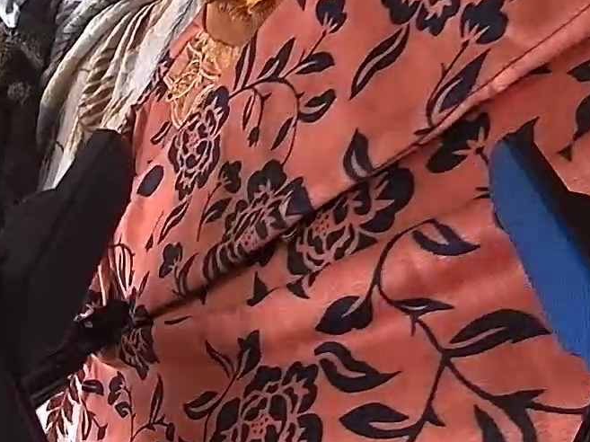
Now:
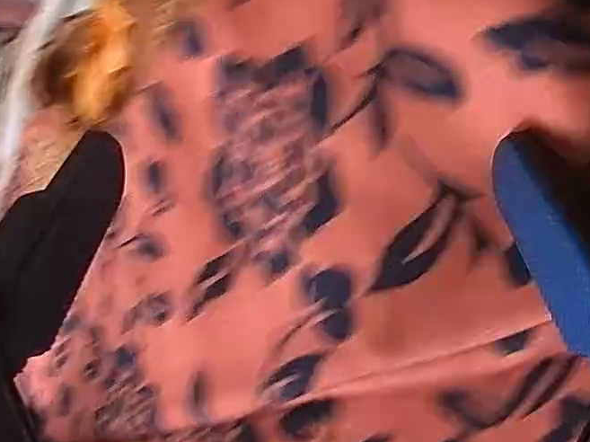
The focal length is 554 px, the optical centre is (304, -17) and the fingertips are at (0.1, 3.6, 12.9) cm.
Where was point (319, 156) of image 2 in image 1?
out of view
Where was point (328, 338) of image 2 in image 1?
[487, 42]
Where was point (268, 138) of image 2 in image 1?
out of view
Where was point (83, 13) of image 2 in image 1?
out of view
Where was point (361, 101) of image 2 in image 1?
out of view
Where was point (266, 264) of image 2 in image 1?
[435, 18]
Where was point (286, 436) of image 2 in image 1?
[437, 167]
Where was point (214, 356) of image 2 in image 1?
[377, 115]
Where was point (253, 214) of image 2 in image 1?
out of view
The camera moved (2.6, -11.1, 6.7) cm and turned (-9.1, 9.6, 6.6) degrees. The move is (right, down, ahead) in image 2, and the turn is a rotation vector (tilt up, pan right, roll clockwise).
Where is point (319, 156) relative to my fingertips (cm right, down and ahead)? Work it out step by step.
Match in image 1: out of view, so can't triangulate
Estimated depth ≈ 14.9 cm
Right of the camera = (x − centre x) × depth ÷ focal length = (319 − 304) × 14.9 ÷ 554 = 0.4 cm
Down from the camera = (y − centre y) × depth ÷ focal length = (156 − (-17)) × 14.9 ÷ 554 = 4.7 cm
Offset = (right, down, depth) − fingertips = (0.4, 4.7, 14.9) − (0.1, 3.6, 12.9) = (0.3, 1.1, 2.0) cm
Between the fingers? no
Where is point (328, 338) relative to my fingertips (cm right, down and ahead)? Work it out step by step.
Match in image 1: (487, 42)
Lens distortion: too large to triangulate
Estimated depth ≈ 12.3 cm
Right of the camera ≈ 0.6 cm
Down from the camera ≈ 9.2 cm
Offset = (right, down, depth) − fingertips = (0.6, 9.2, 12.3) − (0.1, 3.6, 12.9) = (0.5, 5.6, -0.6) cm
Between the fingers? no
